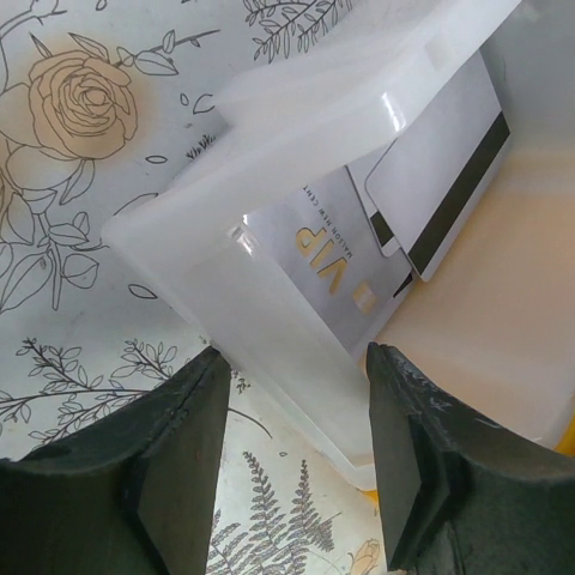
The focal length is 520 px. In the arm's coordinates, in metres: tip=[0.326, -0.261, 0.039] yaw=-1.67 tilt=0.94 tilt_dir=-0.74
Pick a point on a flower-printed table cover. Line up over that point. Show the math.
Flower-printed table cover: at (4, 116)
Where the gripper would land: (300, 357)
Offset right in the image ≈ -0.066 m
Offset up in the image ≈ 0.065 m
Image right, in the arm's axes = (cos(yaw), sin(yaw)) = (cos(-1.67), sin(-1.67)) = (-0.099, -0.995)
Image up, in the arm's axes = (-sin(yaw), cos(yaw)) = (0.995, -0.099)
Move = offset right × image right + offset up × image up = -0.066 × (-0.099, -0.995) + 0.065 × (0.995, -0.099) = (0.071, 0.059) m
Target = tip + move = (0.326, -0.261) + (0.071, 0.059) = (0.397, -0.202) m
Distance to move = √(0.071² + 0.059²) = 0.092 m
Already lined up (within 0.02 m)? 0.092 ≥ 0.02, so no
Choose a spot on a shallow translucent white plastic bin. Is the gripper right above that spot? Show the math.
Shallow translucent white plastic bin: at (508, 326)
Where the gripper would land: (300, 357)
Offset right in the image ≈ 0.075 m
Offset up in the image ≈ 0.002 m
Image right, in the arm's axes = (cos(yaw), sin(yaw)) = (cos(-1.67), sin(-1.67)) = (-0.099, -0.995)
Image up, in the arm's axes = (-sin(yaw), cos(yaw)) = (0.995, -0.099)
Move = offset right × image right + offset up × image up = 0.075 × (-0.099, -0.995) + 0.002 × (0.995, -0.099) = (-0.005, -0.075) m
Target = tip + move = (0.326, -0.261) + (-0.005, -0.075) = (0.321, -0.336) m
Distance to move = √((-0.005)² + (-0.075)²) = 0.075 m
Lined up (within 0.02 m)? 0.075 ≥ 0.02, so no
